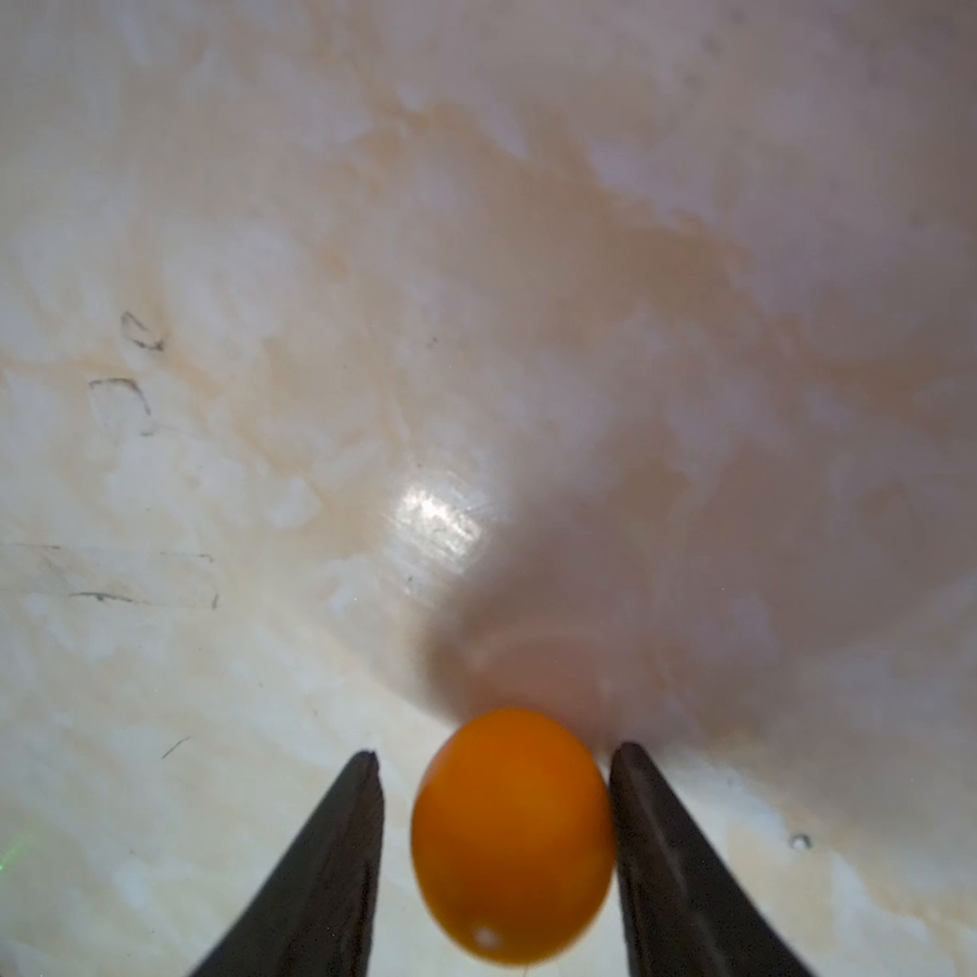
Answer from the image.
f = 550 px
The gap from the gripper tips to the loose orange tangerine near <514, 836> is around 1.6 cm.
